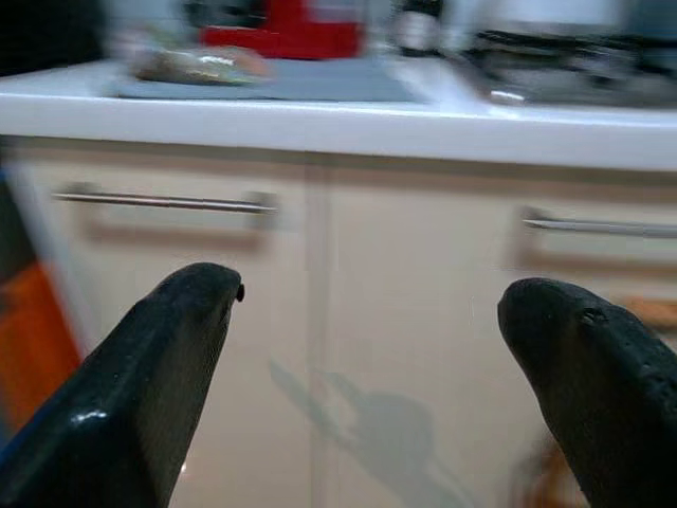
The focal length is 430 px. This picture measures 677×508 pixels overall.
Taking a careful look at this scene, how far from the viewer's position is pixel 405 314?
16.60 inches

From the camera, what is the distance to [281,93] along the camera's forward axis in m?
0.356

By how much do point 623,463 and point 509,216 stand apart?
314 mm

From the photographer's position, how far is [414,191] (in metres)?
0.353

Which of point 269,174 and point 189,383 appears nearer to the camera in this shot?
point 189,383

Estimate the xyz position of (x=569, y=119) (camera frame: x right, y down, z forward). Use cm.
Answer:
(17.4, -9.8, 31.8)

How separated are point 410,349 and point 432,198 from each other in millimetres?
172

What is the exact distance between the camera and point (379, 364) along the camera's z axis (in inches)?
18.03

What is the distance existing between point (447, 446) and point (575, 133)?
38.9 centimetres

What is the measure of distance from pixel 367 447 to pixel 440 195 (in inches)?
13.66

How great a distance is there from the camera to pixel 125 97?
31.9 centimetres

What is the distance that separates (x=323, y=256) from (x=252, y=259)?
0.066 meters

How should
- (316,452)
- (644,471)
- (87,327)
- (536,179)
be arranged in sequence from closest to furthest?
1. (644,471)
2. (536,179)
3. (87,327)
4. (316,452)

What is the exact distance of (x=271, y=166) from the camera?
1.138 ft

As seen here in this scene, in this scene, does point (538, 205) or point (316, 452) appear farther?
point (316, 452)

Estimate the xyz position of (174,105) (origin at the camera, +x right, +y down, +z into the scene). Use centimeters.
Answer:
(-12.1, -10.7, 31.4)

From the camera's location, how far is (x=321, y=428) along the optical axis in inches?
20.38

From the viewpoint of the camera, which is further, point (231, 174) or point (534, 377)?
point (231, 174)

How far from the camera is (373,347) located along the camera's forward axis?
1.462 ft

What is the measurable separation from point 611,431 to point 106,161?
1.242 feet

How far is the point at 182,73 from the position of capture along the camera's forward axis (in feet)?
1.188

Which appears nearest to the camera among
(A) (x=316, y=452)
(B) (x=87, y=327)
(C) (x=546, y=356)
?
(C) (x=546, y=356)

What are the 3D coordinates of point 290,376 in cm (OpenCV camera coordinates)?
(-5.2, 13.9, 47.1)
